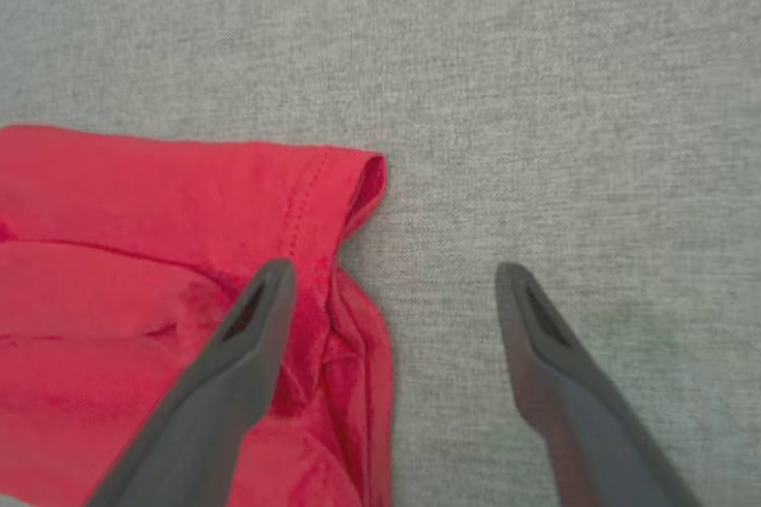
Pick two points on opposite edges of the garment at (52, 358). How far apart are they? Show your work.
Real size ≈ 14.3 cm
Edges: (42, 506), (69, 131)
Size in pixels = √((69 − 42)² + (506 − 131)²) = 376 px
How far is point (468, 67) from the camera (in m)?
0.141
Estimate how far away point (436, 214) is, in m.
0.141
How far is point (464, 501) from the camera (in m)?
0.135
